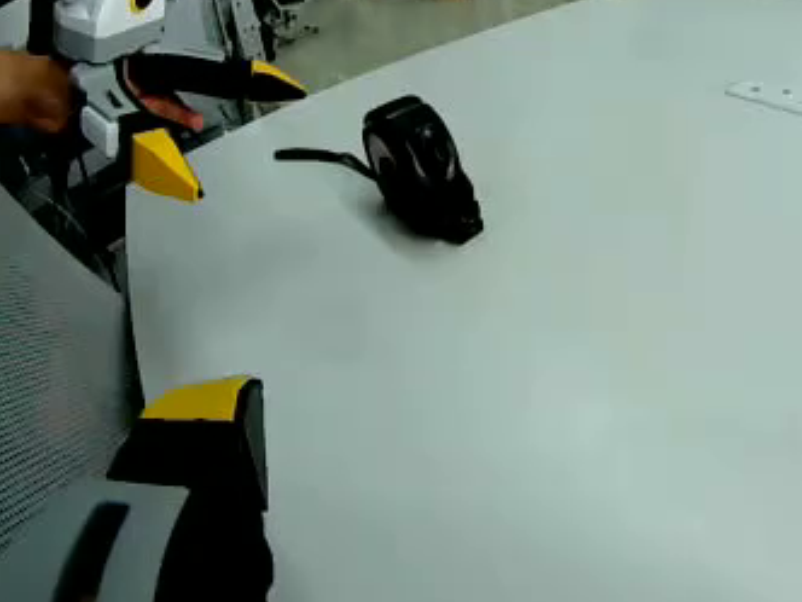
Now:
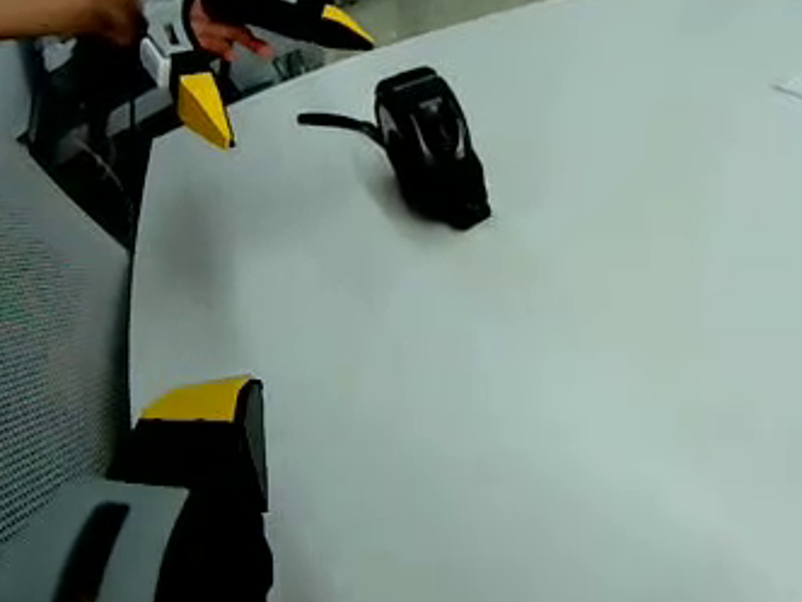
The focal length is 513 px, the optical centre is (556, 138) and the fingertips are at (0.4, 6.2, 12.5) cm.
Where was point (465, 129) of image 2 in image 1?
[454, 151]
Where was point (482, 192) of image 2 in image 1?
[475, 208]
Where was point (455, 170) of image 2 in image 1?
[447, 190]
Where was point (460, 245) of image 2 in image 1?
[454, 262]
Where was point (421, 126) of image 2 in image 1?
[416, 151]
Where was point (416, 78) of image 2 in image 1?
[404, 106]
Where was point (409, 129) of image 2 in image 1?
[403, 154]
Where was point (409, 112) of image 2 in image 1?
[403, 138]
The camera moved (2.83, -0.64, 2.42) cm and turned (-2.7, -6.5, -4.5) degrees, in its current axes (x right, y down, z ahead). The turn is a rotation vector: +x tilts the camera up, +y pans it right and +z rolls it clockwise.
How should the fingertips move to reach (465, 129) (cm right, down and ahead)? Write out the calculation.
In image 1: (454, 151)
Lens distortion: small
Without the rotation = (454, 151) rotated by (2.7, 6.5, 4.5) degrees = (514, 121)
Parallax in x = 514 - 465 = 49 px
Pixels from centre = 514 - 556 = -42 px
Depth = (focal length * move right - pixels from centre * move ahead) / parallax = (513 * 2.83 - (-42) * 2.42) / 49 = (1451.79 - (-101.64)) / 49 = 1553.43 / 49 = 31.7 cm
Right of the camera = (x - centre x) * depth / focal length = (465 - 556) * 31.7 / 513 = -5.6 cm
Down from the camera = (y - centre y) * depth / focal length = (129 - 138) * 31.7 / 513 = -0.6 cm
Offset = (right, down, depth) - fingertips = (-5.6, -0.6, 31.7) - (0.4, 6.2, 12.5) = (-6.0, -6.8, 19.2) cm
Between the fingers? no
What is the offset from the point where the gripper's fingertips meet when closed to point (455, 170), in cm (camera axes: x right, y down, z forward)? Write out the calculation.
In image 1: (447, 190)
Lens distortion: small
Without the rotation = (447, 190) rotated by (2.7, 6.5, 4.5) degrees = (504, 159)
Parallax in x = 504 - 455 = 49 px
Pixels from centre = 504 - 556 = -52 px
Depth = (focal length * move right - pixels from centre * move ahead) / parallax = (513 * 2.83 - (-52) * 2.42) / 49 = (1451.79 - (-125.84)) / 49 = 1577.63 / 49 = 32.2 cm
Right of the camera ≈ -6.5 cm
Down from the camera ≈ 2.1 cm
Offset = (right, down, depth) - fingertips = (-6.5, 2.1, 32.2) - (0.4, 6.2, 12.5) = (-6.9, -4.1, 19.7) cm
Between the fingers? no
